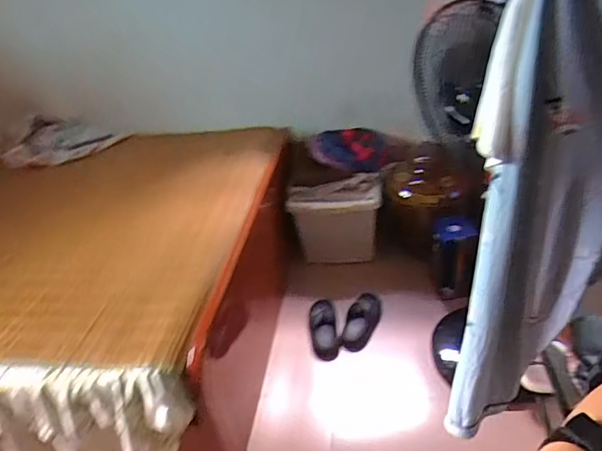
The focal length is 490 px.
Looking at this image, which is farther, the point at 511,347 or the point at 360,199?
the point at 360,199

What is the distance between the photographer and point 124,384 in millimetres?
1093

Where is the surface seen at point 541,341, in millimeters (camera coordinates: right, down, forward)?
(414, 199, 819)

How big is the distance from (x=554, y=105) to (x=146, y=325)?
3.554ft

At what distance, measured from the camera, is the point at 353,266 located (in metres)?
2.313

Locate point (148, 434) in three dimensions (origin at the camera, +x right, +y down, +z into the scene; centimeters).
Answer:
(-33.6, 46.4, 109.7)

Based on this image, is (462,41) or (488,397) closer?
(488,397)

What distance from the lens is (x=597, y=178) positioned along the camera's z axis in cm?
66.3

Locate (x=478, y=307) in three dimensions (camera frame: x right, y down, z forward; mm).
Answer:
(305, 140, 820)

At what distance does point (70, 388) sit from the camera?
113.4 cm

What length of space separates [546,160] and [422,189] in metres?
1.368

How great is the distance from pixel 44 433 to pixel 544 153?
122.7 cm

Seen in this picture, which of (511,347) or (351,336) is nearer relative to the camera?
(511,347)

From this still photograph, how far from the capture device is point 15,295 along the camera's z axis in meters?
1.575

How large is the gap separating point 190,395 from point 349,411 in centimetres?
93.9

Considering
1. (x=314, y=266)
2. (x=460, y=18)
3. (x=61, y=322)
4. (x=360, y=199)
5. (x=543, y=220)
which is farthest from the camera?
(x=314, y=266)

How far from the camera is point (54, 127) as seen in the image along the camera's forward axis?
2.299 metres

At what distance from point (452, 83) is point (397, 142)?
852 mm

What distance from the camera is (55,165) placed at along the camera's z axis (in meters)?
2.318

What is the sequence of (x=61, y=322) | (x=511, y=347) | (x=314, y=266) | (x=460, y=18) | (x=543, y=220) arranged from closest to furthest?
(x=543, y=220), (x=511, y=347), (x=460, y=18), (x=61, y=322), (x=314, y=266)

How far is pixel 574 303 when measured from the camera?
0.768m

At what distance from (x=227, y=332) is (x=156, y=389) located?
809mm

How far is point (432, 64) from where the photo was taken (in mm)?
1286
